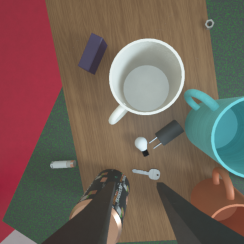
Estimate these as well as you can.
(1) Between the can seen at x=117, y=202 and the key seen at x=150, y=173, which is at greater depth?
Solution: Farther: the key
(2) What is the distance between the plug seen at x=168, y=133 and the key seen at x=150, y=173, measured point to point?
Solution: Roughly 90 mm in a straight line.
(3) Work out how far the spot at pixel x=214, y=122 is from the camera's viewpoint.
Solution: 159 mm, roughly.
